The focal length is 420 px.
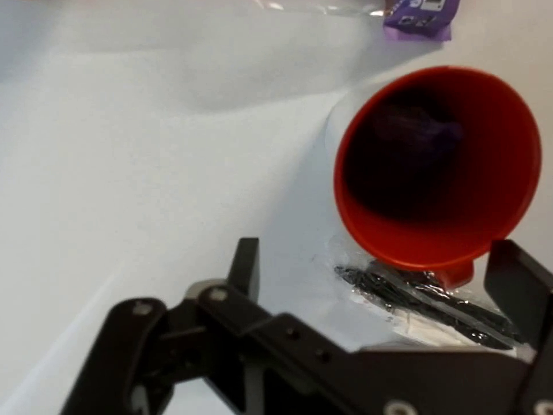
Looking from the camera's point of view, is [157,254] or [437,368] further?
[157,254]

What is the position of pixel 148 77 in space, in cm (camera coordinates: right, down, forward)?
(-7.9, -8.0, 26.5)

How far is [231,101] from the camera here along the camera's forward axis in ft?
0.880

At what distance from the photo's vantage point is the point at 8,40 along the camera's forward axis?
261 millimetres

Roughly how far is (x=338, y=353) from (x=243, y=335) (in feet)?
0.071

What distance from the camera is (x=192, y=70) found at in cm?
26.3

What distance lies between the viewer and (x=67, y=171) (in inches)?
11.04

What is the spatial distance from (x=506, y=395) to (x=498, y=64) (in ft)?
0.790

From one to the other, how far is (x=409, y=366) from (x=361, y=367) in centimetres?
1.6

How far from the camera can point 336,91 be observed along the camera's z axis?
0.265 m

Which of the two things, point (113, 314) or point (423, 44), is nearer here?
point (113, 314)

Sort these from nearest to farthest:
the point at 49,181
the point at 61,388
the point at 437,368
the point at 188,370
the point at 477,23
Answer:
the point at 437,368, the point at 188,370, the point at 477,23, the point at 49,181, the point at 61,388

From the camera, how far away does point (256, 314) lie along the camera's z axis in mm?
105

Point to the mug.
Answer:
(455, 225)

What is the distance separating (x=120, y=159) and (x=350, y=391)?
24.4cm

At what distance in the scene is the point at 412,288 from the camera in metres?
0.297

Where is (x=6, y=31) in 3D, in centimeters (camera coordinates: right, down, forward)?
(-16.1, -10.5, 26.0)

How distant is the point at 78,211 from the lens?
287 millimetres
